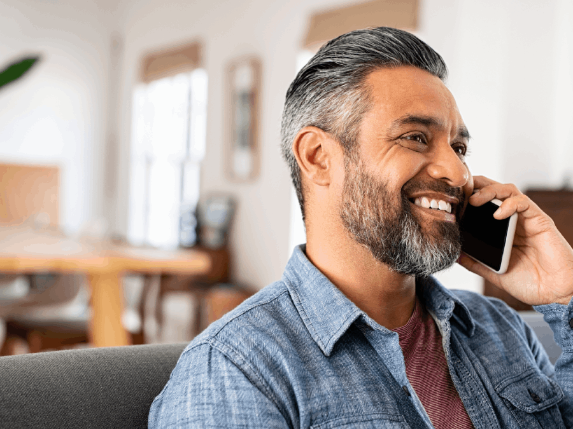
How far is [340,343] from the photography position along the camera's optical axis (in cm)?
92

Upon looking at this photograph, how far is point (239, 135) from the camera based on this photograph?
18.4ft

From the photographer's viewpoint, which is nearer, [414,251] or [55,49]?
[414,251]

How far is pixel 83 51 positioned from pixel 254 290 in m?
4.22

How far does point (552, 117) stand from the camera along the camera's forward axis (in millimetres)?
3960

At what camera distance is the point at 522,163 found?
153 inches

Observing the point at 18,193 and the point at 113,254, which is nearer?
the point at 113,254

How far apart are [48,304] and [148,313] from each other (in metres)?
0.86

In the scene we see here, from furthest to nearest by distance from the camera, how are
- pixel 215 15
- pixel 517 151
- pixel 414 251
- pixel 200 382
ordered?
pixel 215 15 > pixel 517 151 > pixel 414 251 > pixel 200 382

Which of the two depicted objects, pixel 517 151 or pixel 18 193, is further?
pixel 18 193

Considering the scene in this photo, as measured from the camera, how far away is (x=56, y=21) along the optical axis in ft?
24.5

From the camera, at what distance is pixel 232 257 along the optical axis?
572cm

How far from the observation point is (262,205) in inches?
209

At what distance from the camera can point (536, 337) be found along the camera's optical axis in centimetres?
128

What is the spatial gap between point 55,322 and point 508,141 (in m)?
2.90

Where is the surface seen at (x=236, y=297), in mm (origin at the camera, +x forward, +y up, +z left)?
(4902, -689, 412)

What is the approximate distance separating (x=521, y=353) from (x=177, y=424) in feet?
2.23

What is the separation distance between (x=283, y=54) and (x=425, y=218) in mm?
4337

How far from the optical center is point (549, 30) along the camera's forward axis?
3.88 m

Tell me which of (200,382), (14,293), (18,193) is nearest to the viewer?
(200,382)

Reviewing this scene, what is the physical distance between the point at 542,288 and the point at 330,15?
3935 millimetres

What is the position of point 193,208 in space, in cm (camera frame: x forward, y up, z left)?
(574, 6, 89)

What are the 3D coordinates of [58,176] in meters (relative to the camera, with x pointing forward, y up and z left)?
(7.42, 0.47, 2.83)
